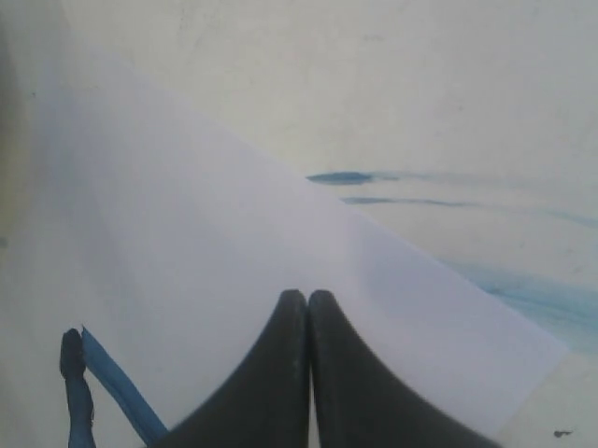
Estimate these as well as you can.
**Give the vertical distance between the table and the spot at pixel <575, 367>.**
0.0 in

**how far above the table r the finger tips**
0.6 in

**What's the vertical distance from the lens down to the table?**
4.5 in

